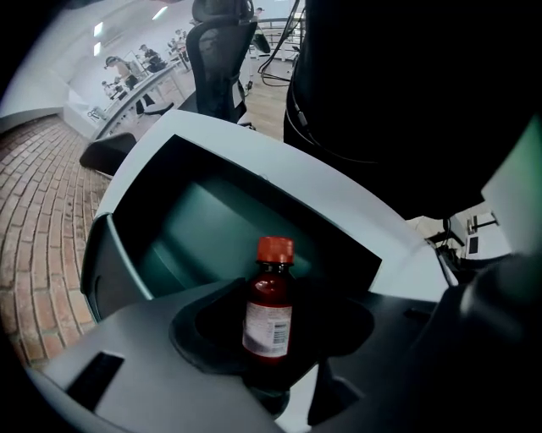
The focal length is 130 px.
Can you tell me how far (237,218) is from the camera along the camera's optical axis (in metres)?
0.162

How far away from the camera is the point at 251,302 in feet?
0.273

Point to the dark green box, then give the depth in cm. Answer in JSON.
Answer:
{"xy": [203, 241], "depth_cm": 15.6}

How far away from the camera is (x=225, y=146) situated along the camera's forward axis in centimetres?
18.3

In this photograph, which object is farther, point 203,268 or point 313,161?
point 313,161

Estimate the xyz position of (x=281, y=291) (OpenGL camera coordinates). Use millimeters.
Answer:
(7, -53, -82)

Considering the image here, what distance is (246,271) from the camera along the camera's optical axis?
14.5cm

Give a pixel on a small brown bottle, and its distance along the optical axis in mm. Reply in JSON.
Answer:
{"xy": [270, 315], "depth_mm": 75}

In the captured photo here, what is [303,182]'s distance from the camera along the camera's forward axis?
6.52 inches

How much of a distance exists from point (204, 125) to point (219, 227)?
8.09 inches

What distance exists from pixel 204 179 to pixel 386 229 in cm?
28.5

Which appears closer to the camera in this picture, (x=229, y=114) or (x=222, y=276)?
(x=222, y=276)

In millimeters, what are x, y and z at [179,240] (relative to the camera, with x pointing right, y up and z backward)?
(-131, -35, -157)

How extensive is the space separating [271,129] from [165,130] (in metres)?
1.140

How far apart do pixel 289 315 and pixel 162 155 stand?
225mm

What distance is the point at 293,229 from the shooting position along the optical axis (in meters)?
0.155

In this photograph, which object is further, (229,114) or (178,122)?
(229,114)

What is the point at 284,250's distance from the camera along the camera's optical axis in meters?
0.091

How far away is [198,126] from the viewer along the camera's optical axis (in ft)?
0.662
